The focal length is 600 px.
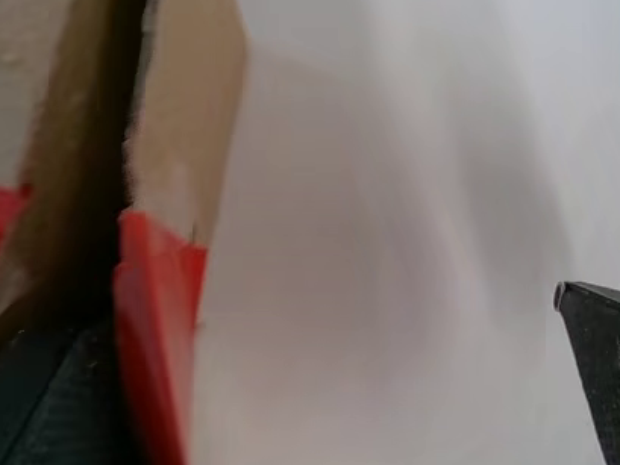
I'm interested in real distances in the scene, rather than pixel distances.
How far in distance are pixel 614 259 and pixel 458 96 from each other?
50mm

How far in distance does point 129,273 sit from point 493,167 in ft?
0.31

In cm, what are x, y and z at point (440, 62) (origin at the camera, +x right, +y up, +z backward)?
(3.0, 3.9, -13.8)

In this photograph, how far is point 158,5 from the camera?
81mm

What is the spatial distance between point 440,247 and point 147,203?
7.7 centimetres

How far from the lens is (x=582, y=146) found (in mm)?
135

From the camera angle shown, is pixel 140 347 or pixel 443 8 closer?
pixel 140 347

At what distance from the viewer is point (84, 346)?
7.1cm

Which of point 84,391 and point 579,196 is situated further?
point 579,196

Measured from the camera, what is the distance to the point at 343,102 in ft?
0.45

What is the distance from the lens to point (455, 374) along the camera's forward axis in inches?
4.98

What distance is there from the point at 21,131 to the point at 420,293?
8.5cm

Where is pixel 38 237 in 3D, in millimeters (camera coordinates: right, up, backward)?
(-34, -1, -75)

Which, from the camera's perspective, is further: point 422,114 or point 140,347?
point 422,114

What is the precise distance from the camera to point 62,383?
0.215ft

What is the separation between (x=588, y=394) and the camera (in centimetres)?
8.9

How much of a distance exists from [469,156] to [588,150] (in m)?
0.03

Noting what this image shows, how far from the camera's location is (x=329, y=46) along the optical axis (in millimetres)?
137

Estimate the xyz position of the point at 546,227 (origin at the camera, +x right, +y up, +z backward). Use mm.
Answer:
(53, 1, -131)

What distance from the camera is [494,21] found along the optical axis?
0.14 meters

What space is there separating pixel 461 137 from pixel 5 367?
0.10 meters
